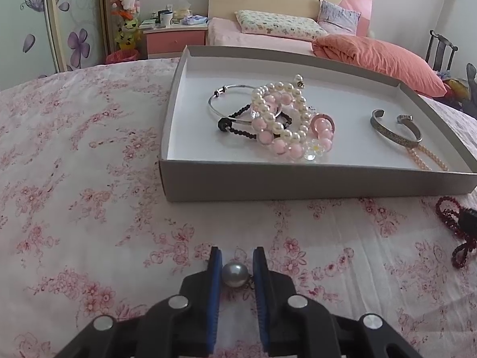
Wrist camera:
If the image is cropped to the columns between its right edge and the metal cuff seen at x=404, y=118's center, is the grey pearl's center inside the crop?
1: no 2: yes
1
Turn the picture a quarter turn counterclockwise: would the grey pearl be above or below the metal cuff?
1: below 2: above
1
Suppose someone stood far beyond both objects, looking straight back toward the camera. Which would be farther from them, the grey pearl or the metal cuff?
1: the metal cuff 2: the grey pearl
2
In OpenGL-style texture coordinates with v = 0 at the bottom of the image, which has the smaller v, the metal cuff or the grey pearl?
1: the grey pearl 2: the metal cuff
1
